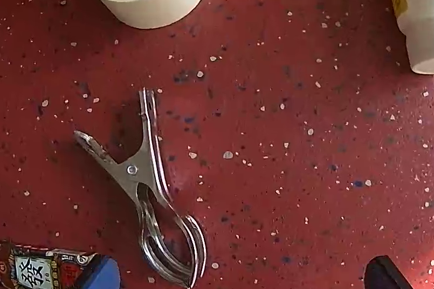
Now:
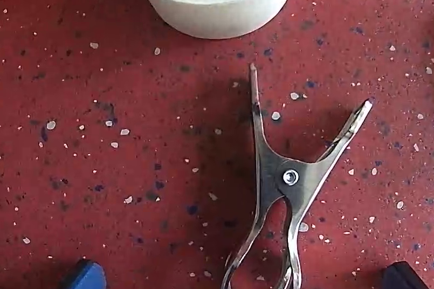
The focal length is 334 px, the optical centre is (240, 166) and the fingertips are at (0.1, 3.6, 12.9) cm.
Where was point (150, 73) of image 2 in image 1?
[112, 57]
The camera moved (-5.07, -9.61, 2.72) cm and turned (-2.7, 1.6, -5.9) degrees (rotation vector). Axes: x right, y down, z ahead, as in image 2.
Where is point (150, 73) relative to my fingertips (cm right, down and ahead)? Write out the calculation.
Match in image 1: (112, 57)
Lens distortion: too large to triangulate
Depth by eye ≈ 12.2 cm
Right of the camera ≈ -3.5 cm
Down from the camera ≈ -3.6 cm
Offset = (right, down, depth) - fingertips = (-3.5, -3.6, 12.2) - (0.1, 3.6, 12.9) = (-3.6, -7.2, -0.7) cm
Between the fingers? no
